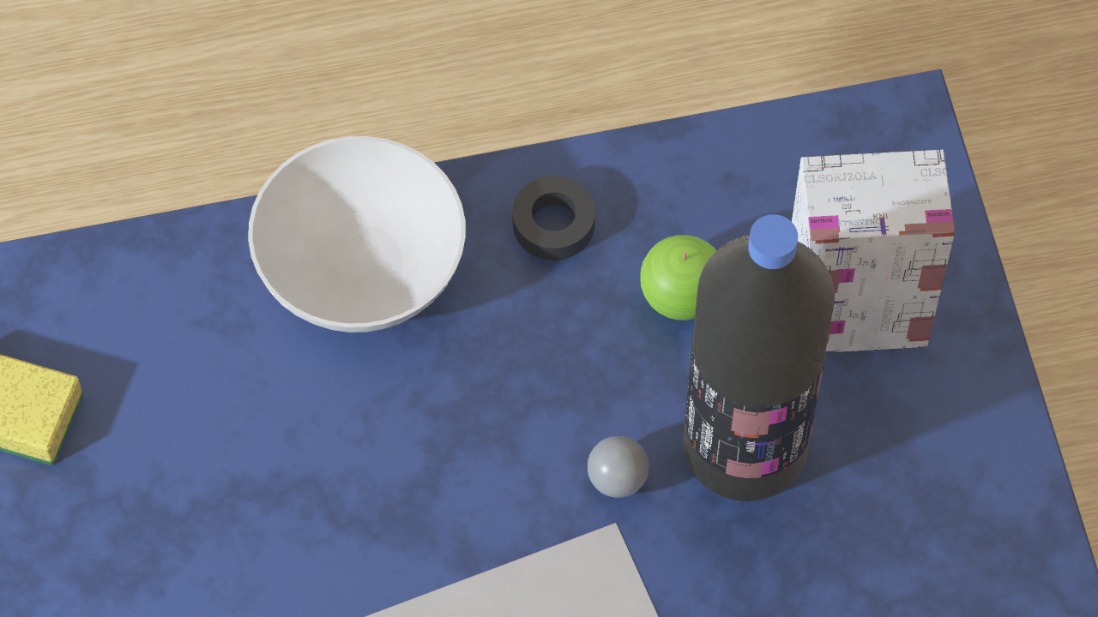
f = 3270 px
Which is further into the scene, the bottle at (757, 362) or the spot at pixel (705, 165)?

The spot at pixel (705, 165).

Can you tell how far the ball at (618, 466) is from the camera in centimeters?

225 centimetres.

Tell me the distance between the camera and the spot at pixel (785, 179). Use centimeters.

240 centimetres.

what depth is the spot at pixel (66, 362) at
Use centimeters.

233 centimetres.

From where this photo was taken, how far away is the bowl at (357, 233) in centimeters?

238 centimetres.

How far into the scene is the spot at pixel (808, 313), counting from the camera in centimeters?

207 centimetres.

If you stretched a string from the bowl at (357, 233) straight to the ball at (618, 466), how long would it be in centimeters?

28 centimetres.

